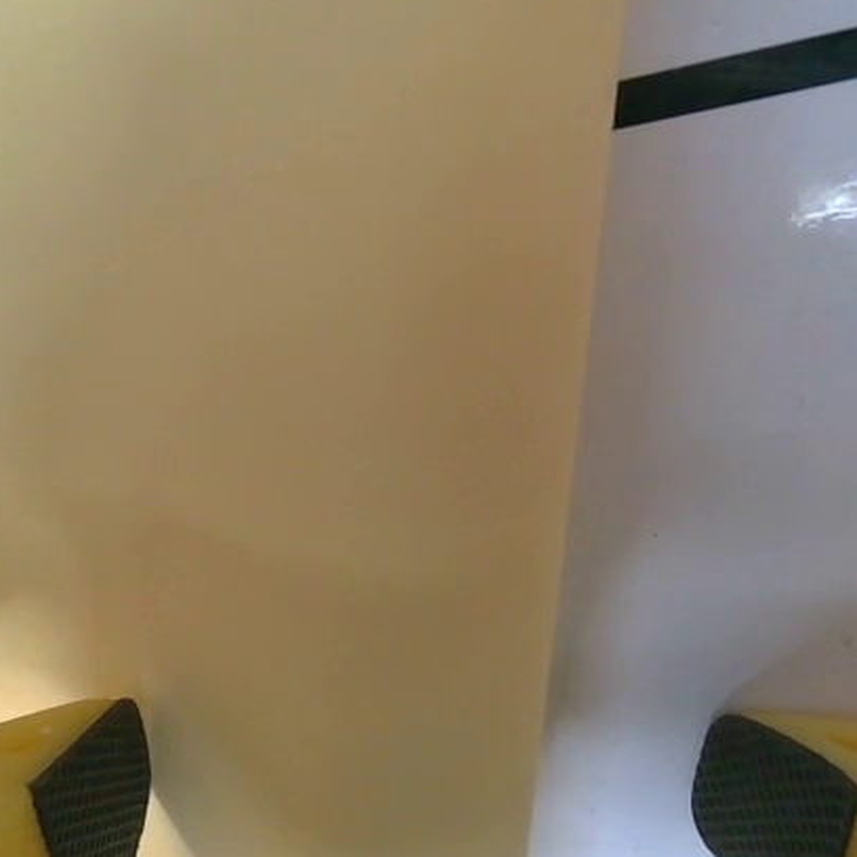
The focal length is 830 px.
Gripper needs to go left or right to reach the yellow paper at 219,202?
left
If we only count the gripper's forward direction, how far is the yellow paper at 219,202 from the fingertips?
about 1.5 cm
